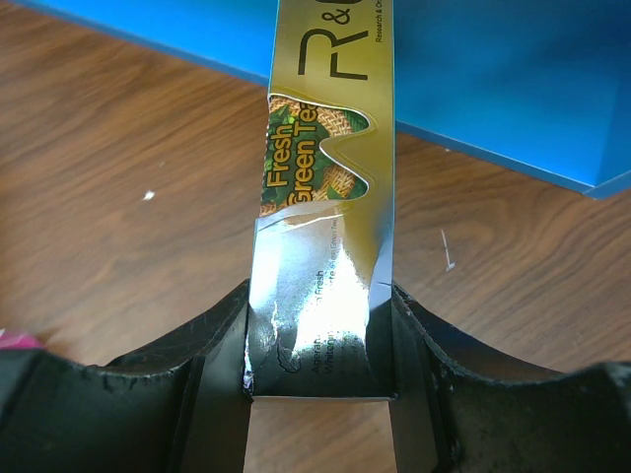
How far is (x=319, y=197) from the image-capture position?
12.8cm

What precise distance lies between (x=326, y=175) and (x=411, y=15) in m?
0.18

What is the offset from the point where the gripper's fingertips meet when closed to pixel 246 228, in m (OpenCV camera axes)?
(-0.044, -0.026, 0.081)

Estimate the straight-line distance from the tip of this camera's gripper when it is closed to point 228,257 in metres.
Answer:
0.10

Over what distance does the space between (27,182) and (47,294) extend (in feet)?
0.23

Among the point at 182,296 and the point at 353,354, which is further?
the point at 182,296

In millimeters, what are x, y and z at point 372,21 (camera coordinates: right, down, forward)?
(19, -87, 150)

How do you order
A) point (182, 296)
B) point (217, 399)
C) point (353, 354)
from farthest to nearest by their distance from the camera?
point (182, 296) > point (353, 354) > point (217, 399)

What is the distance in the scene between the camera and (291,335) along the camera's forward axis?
115mm

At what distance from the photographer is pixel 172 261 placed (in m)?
0.23

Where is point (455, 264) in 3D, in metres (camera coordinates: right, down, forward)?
(0.078, 0.013, 0.227)

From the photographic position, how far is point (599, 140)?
229mm

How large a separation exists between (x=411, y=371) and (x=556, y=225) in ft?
0.62

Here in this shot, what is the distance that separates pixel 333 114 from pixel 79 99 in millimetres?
199

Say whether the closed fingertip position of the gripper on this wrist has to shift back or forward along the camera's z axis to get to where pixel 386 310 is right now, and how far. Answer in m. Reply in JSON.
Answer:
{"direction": "back", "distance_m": 0.030}

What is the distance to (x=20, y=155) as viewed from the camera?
239 mm

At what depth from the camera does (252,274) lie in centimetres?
12.1

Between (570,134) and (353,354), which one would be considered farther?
(570,134)

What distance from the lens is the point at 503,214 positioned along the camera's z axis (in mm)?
233

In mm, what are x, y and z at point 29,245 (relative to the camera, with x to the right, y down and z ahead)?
(-175, 2, 228)

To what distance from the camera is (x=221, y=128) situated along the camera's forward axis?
0.794ft

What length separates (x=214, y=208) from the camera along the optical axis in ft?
0.76

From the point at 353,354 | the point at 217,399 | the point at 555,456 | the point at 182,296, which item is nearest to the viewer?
the point at 555,456

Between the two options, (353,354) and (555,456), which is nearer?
(555,456)

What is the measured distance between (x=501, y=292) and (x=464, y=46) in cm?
15.4

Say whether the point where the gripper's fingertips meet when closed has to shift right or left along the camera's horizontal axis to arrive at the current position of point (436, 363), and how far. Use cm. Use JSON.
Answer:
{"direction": "right", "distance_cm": 2.3}

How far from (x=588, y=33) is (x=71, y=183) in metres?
0.34
